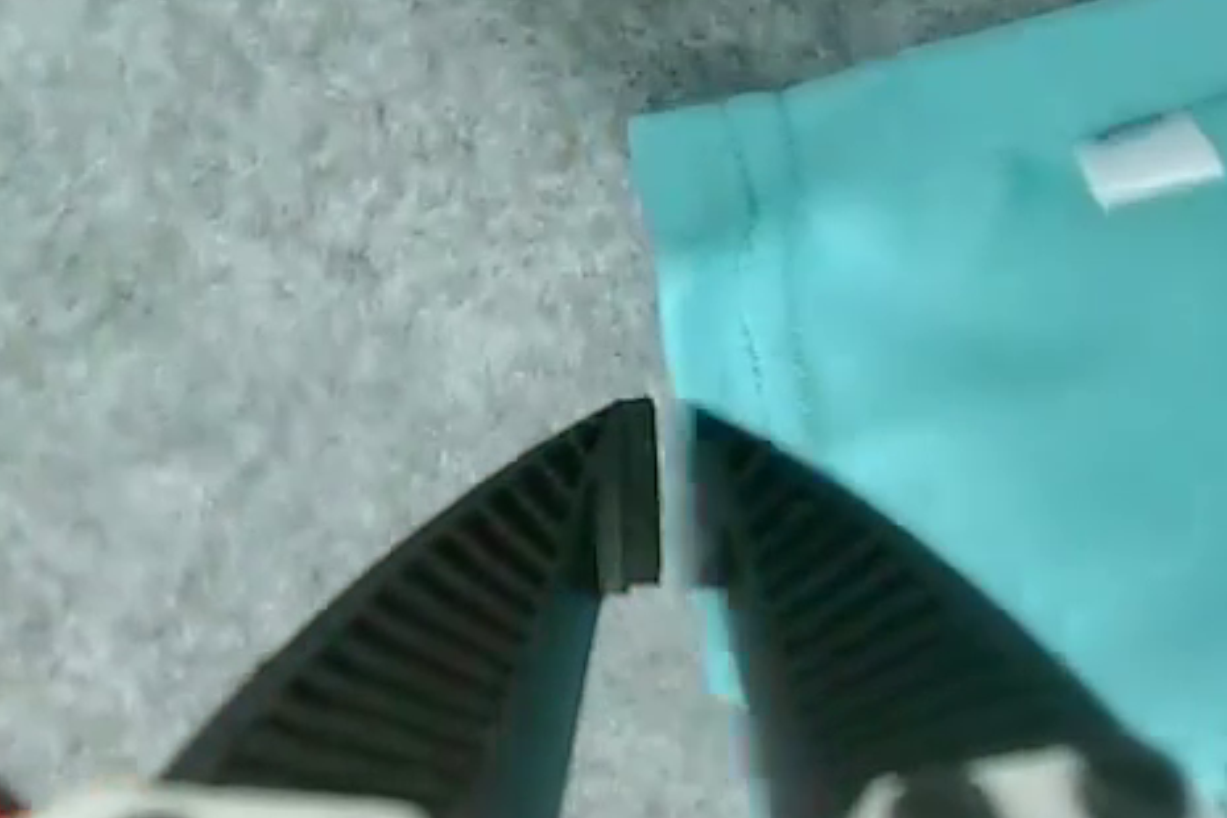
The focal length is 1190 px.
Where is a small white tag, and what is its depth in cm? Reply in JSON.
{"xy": [1151, 162], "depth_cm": 14.1}
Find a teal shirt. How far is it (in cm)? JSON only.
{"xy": [1151, 391], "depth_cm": 14.7}
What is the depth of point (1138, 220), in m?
0.143
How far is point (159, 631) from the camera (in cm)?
18.4
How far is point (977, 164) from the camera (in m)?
0.143
